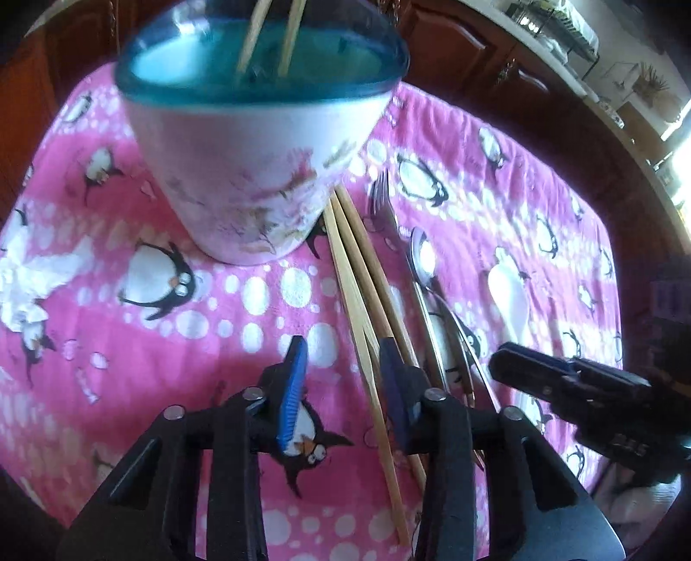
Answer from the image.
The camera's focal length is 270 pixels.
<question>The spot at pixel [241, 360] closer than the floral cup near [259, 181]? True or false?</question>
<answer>false</answer>
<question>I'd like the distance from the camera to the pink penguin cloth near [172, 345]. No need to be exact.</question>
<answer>12 cm or so.</answer>
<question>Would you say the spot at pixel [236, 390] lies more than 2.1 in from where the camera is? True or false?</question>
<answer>true</answer>
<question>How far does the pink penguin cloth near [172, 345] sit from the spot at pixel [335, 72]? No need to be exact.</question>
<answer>Estimated: 16 cm.</answer>
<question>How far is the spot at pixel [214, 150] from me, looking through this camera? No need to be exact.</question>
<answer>About 6 cm from the camera.</answer>
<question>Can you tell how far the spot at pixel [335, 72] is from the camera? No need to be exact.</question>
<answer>Around 10 cm.</answer>
